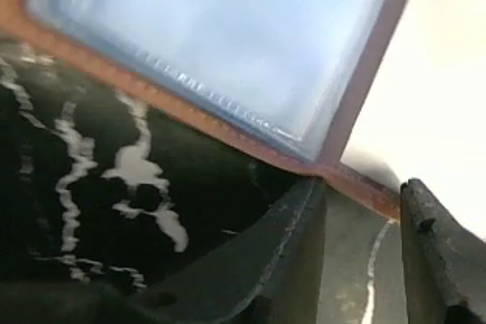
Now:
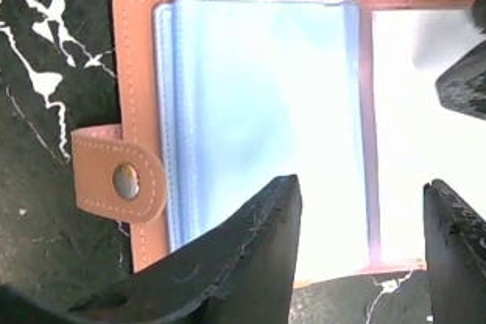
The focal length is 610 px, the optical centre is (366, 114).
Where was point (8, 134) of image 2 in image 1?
out of view
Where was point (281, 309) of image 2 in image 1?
on the gripper
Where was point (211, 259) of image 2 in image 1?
on the gripper
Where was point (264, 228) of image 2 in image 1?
on the gripper
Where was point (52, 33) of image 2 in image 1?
out of view
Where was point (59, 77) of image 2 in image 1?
out of view
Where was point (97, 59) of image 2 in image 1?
out of view
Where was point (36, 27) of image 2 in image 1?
out of view
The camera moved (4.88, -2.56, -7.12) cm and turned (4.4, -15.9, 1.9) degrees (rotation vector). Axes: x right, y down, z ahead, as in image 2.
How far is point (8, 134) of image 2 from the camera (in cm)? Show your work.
In image 1: out of view, so can't triangulate
Depth by eye ≈ 17.6 cm
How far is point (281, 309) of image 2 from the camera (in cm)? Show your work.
In image 1: it moves with the camera, so can't triangulate
Depth by eye ≈ 11.9 cm
